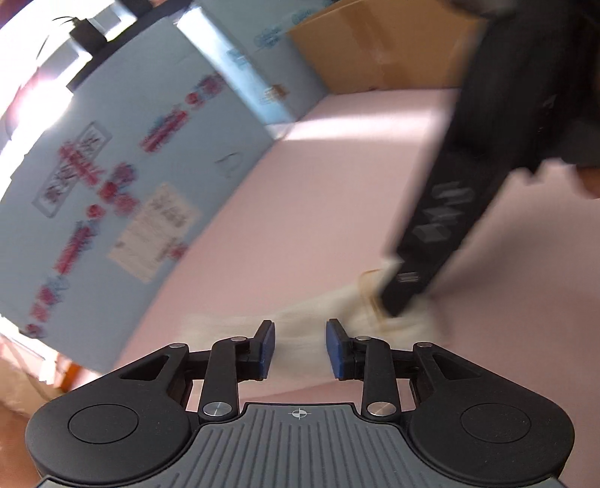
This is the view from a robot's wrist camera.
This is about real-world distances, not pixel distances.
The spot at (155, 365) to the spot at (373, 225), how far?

18.1 centimetres

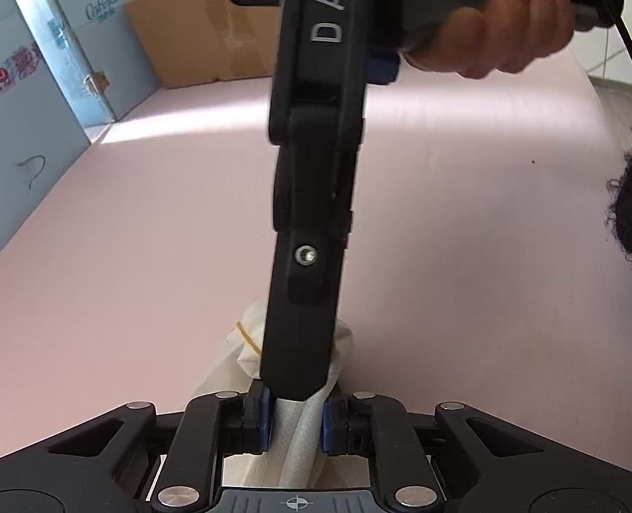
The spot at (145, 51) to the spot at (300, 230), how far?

48.7 centimetres

